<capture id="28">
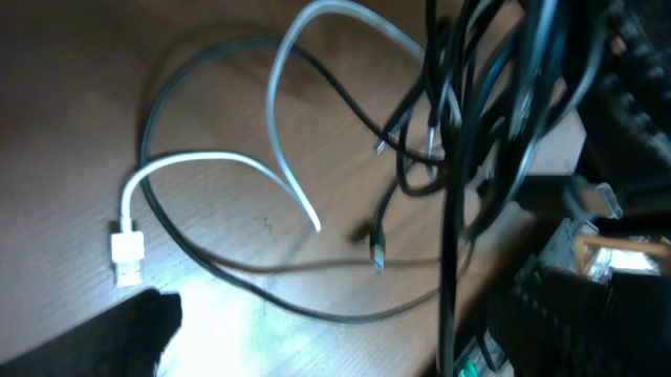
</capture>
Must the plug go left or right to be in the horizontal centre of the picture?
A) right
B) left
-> A
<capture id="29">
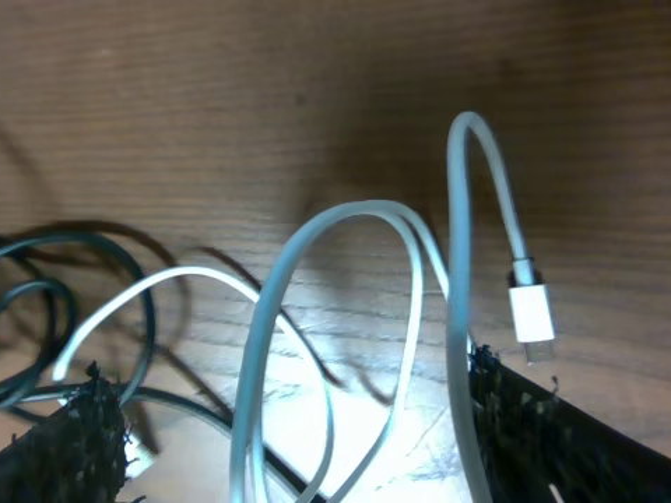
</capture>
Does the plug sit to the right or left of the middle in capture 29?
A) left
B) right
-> B
